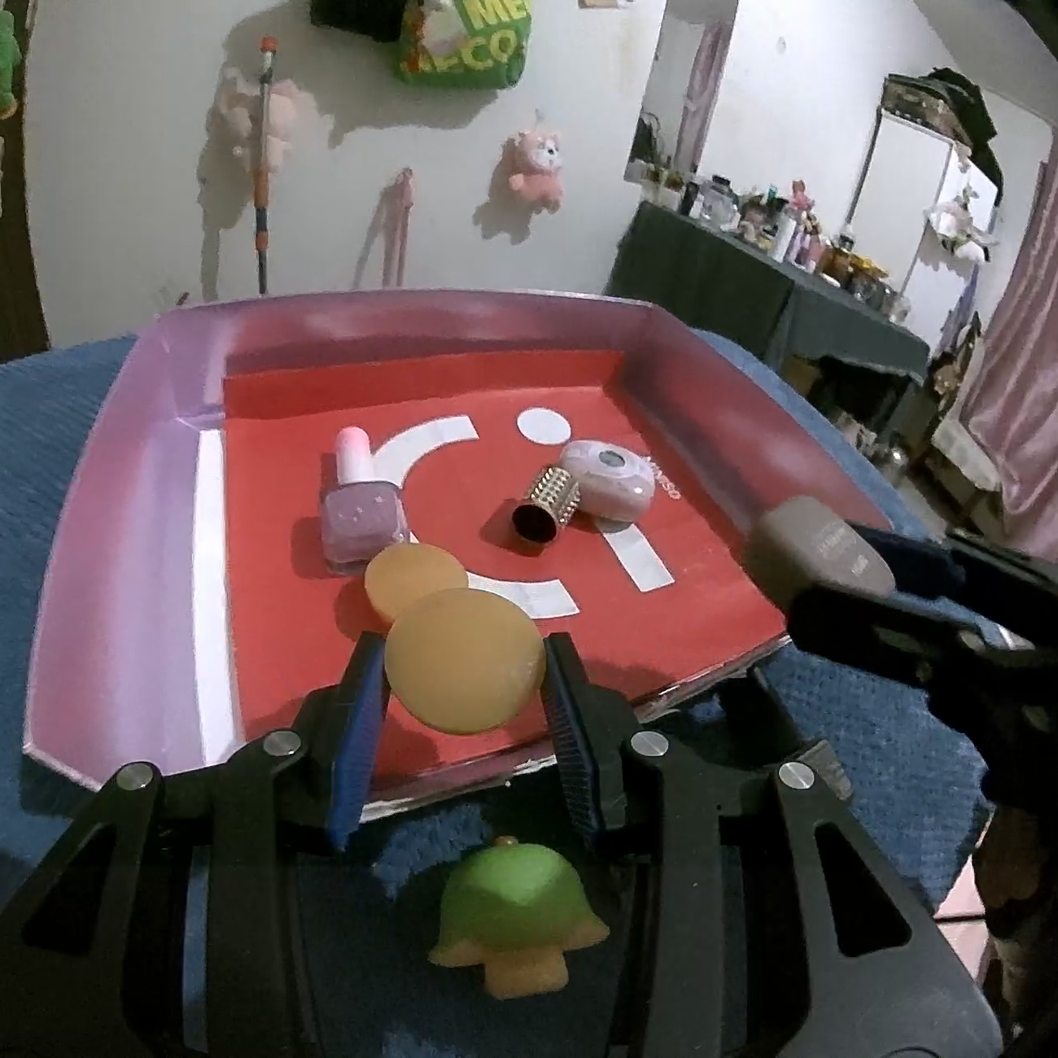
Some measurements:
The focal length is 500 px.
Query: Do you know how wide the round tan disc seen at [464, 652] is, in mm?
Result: 36 millimeters
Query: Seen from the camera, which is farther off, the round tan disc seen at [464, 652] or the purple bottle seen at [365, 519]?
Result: The purple bottle
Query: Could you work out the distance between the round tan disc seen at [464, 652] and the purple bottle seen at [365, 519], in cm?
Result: 9.6 centimeters
